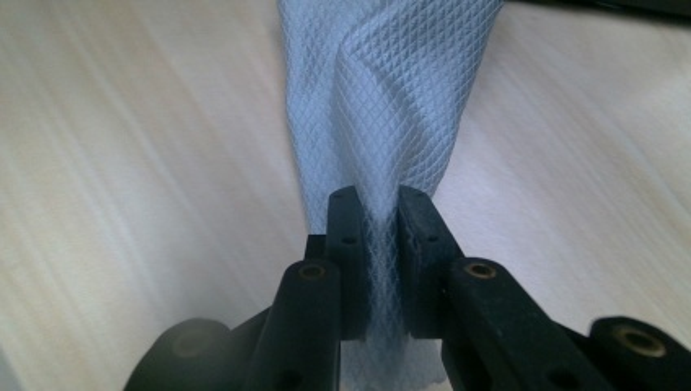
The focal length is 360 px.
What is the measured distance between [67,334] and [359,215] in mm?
123

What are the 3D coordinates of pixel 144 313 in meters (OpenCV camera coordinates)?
(-0.073, 0.043, 0.128)

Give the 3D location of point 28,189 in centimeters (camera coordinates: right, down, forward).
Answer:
(-12.0, -0.2, 13.4)

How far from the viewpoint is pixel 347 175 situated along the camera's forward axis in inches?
3.80

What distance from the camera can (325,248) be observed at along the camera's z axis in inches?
3.17

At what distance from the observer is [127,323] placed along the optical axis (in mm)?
128

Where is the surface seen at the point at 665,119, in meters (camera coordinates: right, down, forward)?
(0.118, -0.028, 0.129)

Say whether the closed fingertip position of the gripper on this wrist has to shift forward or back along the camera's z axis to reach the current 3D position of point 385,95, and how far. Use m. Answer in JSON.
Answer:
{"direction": "back", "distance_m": 0.023}

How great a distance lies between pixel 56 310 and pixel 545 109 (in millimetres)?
195

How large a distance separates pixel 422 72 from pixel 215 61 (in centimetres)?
8.4

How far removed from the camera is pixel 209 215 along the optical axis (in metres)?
0.131

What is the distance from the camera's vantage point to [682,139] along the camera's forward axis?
128 millimetres

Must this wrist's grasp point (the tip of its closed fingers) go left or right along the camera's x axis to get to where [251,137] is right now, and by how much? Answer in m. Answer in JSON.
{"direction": "left", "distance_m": 0.044}

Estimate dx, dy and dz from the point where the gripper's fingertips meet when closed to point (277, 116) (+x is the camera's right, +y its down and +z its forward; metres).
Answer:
(-0.034, -0.036, 0.021)

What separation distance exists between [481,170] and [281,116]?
7.7 centimetres

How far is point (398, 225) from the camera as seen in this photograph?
86mm

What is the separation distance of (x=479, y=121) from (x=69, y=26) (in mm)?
164

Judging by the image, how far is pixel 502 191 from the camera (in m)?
0.128

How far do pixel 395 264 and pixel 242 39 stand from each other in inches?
4.19

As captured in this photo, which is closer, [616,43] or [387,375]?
[387,375]

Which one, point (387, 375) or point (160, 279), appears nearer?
point (387, 375)

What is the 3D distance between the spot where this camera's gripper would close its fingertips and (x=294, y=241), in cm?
3.4

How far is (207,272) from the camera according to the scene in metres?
0.129

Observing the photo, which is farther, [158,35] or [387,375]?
[158,35]

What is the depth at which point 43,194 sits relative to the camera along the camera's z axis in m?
0.133
